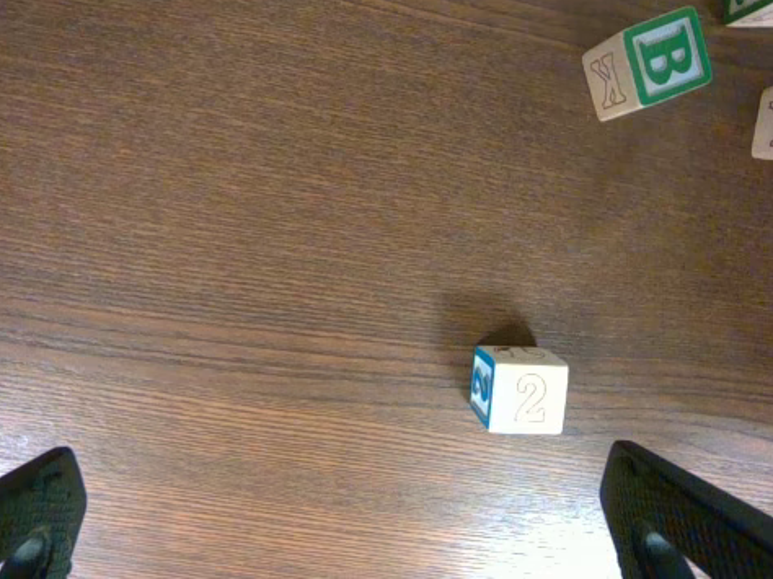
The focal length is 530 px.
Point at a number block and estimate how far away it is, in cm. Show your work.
Pixel: (517, 388)
Opposite edges: (517, 433), (520, 348)
Apparent size = sqrt((520 - 517)^2 + (433 - 348)^2) = 85 px
Physical size ≈ 3.5 cm
Distance = focal length * physical size / apparent size = 530 * 3.5 / 85 = 21.8 cm
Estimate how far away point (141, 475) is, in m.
0.240
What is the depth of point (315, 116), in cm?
22.4
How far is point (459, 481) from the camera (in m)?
0.247
